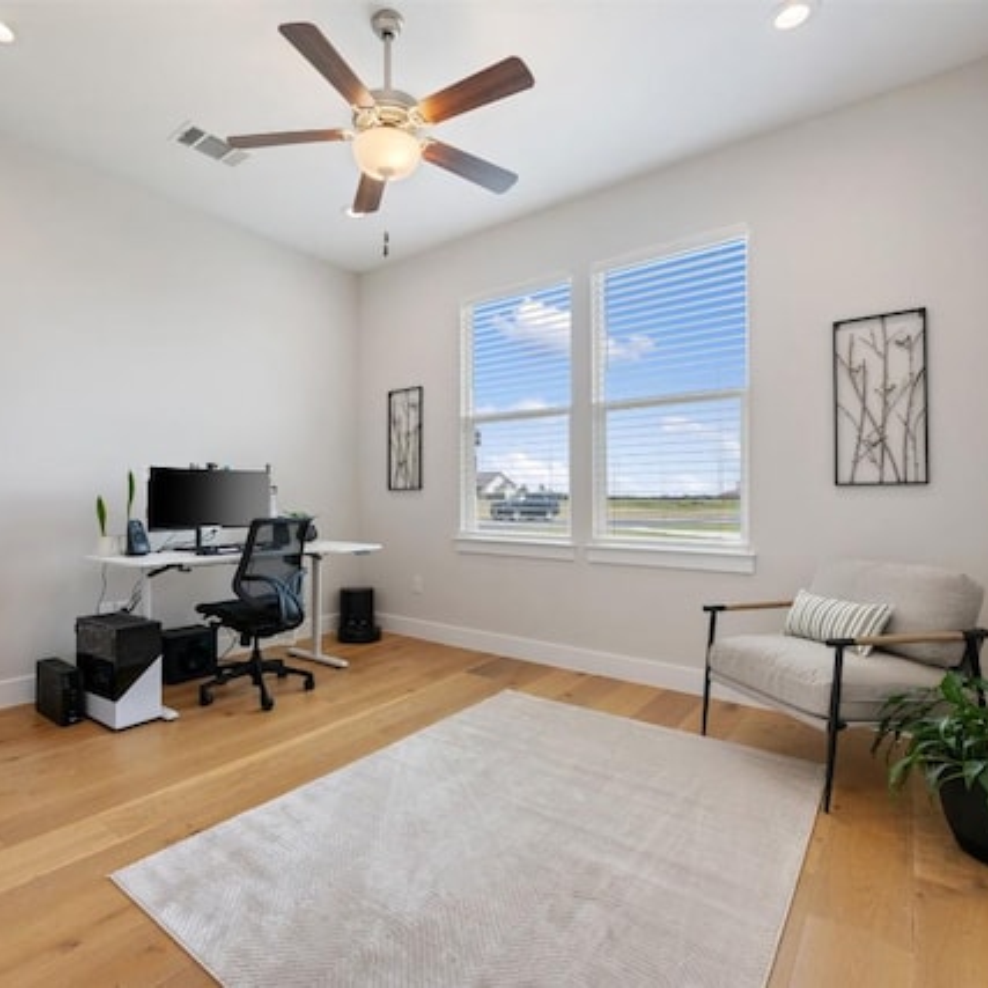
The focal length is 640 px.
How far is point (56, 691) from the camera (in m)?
3.121
